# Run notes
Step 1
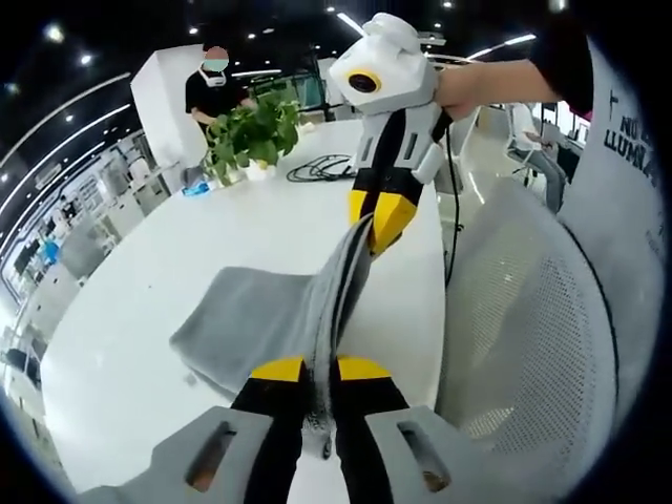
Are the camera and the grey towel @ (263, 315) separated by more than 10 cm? yep
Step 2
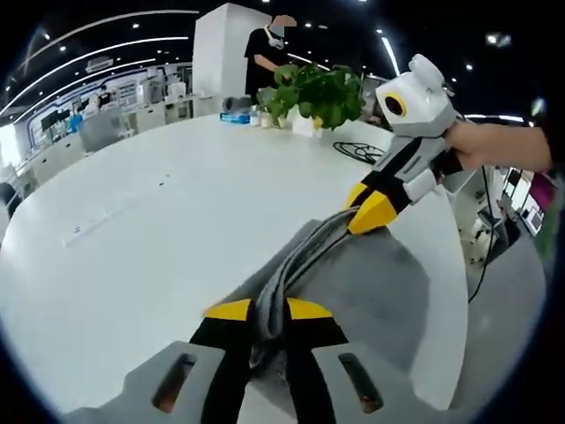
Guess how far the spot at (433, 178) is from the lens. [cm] 12.5
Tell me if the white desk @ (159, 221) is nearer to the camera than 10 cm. nope
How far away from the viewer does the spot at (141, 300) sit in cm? 14.3
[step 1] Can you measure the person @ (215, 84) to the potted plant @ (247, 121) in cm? 117.9
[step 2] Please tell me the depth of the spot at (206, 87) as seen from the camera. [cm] 250.9
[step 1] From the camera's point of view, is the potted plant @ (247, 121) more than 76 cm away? nope
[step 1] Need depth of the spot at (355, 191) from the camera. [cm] 19.1
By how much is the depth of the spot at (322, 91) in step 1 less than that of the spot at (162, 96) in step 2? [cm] 67.5
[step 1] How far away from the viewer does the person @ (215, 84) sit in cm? 111.1
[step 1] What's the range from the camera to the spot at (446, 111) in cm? 16.1
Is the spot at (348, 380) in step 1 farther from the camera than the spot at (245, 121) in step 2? nope
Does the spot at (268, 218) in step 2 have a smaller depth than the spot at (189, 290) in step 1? yep
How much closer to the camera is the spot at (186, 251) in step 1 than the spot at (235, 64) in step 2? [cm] 176.2
